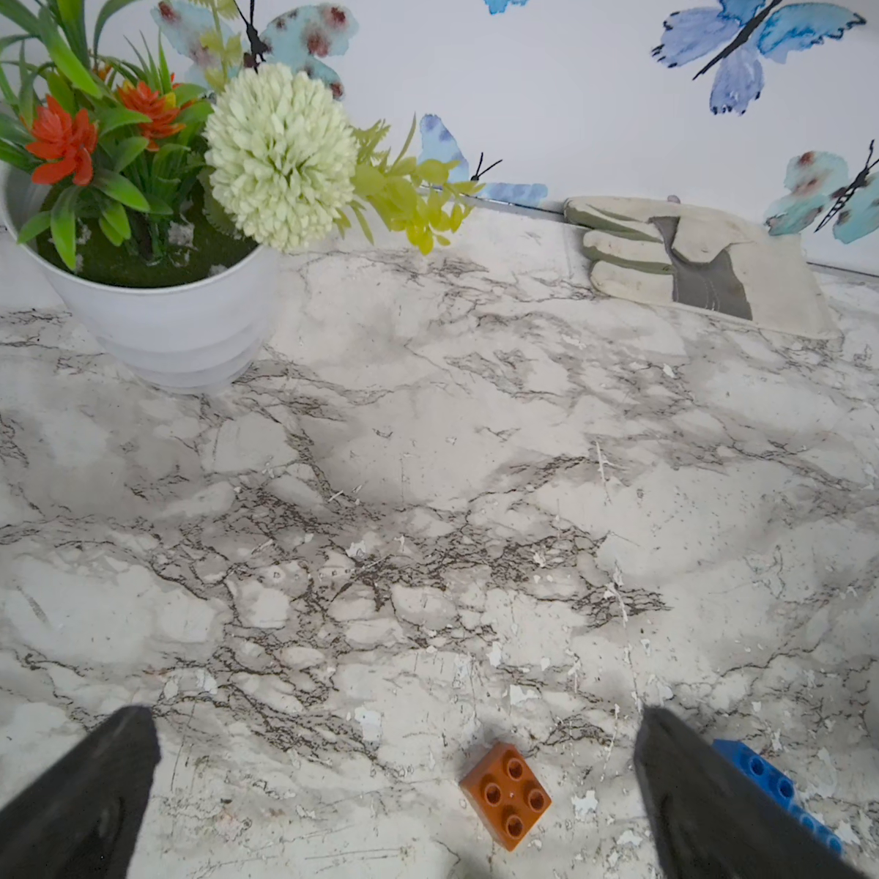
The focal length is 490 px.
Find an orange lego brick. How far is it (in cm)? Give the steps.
Position in the image: (505, 792)
Endpoints: (479, 813), (535, 776)
Size in pixels = sqrt((535 - 479)**2 + (813 - 776)**2) = 67 px
Physical size ~ 3.3 cm
Depth = focal length * physical size / size in pixels = 490 * 3.3 / 67 = 24.1 cm
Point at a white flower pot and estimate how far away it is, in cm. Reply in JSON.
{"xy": [187, 334], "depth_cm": 24.9}
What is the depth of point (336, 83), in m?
0.395
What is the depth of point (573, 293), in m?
0.418
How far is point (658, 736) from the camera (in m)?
0.085
